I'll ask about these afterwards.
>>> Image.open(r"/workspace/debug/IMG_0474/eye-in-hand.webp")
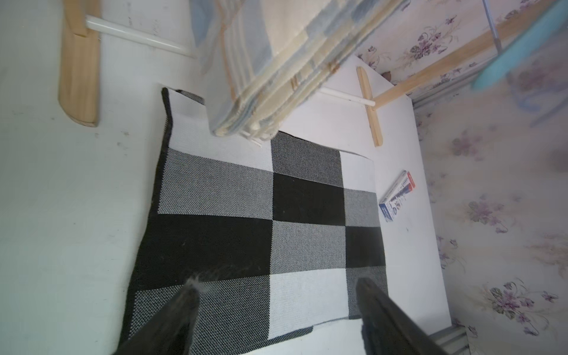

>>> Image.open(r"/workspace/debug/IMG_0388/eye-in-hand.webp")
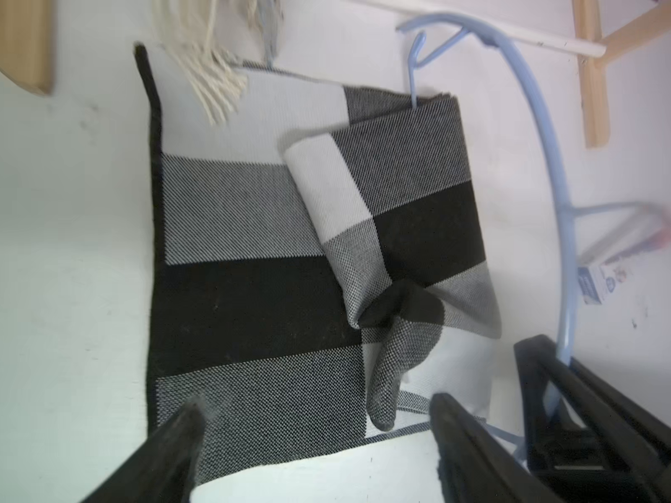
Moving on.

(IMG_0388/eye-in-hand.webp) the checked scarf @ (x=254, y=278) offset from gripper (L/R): left by 0.053 m
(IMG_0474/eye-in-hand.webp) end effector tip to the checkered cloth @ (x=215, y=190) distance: 0.199 m
